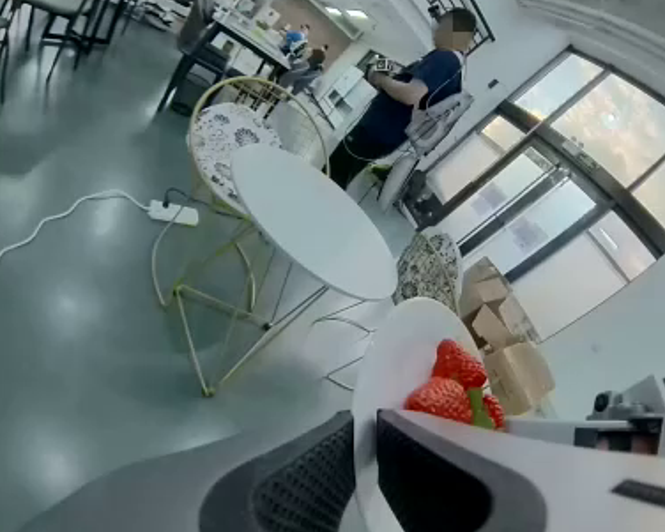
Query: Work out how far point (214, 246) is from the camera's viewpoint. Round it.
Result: ~124 centimetres.
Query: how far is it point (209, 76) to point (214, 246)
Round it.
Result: ~152 centimetres.
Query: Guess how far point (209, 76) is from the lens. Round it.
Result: ~178 centimetres.
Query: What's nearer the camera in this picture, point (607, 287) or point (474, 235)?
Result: Point (607, 287).
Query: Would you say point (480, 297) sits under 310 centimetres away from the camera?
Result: Yes.
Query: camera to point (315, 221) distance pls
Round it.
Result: ~58 centimetres.
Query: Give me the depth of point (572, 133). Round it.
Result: ~285 centimetres.
